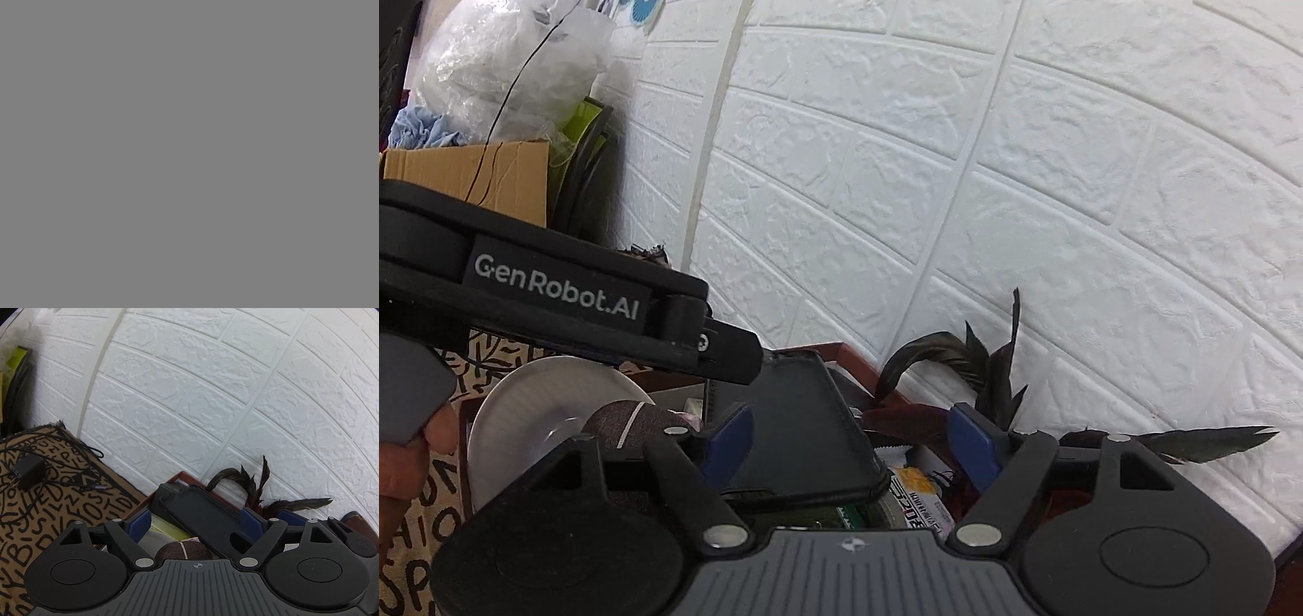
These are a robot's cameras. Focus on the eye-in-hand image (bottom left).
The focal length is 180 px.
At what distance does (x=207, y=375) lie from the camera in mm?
269

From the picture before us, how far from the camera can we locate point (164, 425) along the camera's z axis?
12.68 inches

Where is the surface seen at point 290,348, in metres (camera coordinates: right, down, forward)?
(0.156, -0.201, 0.214)

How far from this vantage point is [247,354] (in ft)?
0.784

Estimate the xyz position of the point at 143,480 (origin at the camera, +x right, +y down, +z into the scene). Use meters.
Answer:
(-0.119, 0.026, 0.381)

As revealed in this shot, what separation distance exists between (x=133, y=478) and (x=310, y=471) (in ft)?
1.216

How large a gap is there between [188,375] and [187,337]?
2.93 inches

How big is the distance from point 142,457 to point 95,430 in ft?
0.472

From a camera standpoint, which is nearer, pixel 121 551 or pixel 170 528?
pixel 121 551

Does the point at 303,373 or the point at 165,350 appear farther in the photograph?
the point at 165,350

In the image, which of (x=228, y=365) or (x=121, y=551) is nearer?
(x=121, y=551)

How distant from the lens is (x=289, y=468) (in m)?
0.291

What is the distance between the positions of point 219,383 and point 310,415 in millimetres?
168

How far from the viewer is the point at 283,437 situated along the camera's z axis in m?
0.275

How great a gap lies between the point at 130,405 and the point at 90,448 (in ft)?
0.522

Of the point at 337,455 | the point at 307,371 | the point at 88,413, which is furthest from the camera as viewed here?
the point at 88,413

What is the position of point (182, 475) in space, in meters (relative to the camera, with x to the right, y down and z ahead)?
(-0.028, 0.012, 0.339)

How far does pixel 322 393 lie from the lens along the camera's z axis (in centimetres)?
22.6

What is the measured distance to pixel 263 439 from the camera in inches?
11.27

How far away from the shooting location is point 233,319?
218mm

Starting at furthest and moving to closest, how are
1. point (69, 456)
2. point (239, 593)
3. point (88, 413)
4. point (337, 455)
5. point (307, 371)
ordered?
point (88, 413)
point (69, 456)
point (337, 455)
point (307, 371)
point (239, 593)

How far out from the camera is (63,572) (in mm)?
44

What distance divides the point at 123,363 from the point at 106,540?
342 millimetres
